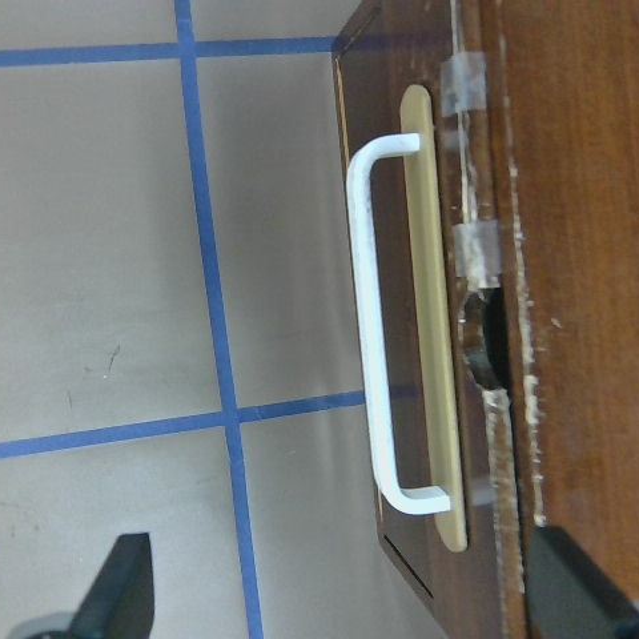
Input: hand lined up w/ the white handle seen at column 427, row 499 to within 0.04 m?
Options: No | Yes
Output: No
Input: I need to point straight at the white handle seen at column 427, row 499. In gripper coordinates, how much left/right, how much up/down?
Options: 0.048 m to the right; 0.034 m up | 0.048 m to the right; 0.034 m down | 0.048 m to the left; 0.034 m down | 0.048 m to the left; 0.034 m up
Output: 0.048 m to the right; 0.034 m down
